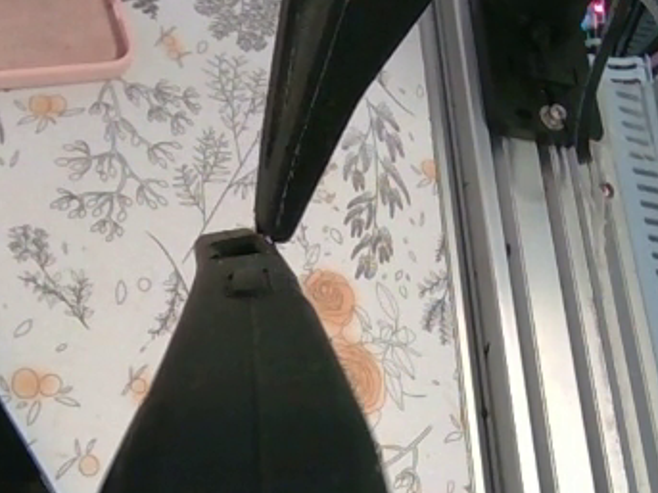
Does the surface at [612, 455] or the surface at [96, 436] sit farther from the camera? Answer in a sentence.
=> When the surface at [612, 455] and the surface at [96, 436] are compared by camera distance, the farther is the surface at [612, 455].
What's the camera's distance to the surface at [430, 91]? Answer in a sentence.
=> Relative to the camera, the surface at [430, 91] sits at a depth of 485 mm.
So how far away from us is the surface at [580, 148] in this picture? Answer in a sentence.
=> The camera is separated from the surface at [580, 148] by 492 mm.
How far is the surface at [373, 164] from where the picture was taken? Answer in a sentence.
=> The range from the camera to the surface at [373, 164] is 445 mm.
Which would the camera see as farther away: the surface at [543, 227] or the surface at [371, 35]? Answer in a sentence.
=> Between the surface at [543, 227] and the surface at [371, 35], the more distant from the lens is the surface at [543, 227].
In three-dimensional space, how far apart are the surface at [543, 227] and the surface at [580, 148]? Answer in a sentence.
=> The distance from the surface at [543, 227] to the surface at [580, 148] is 58 mm.
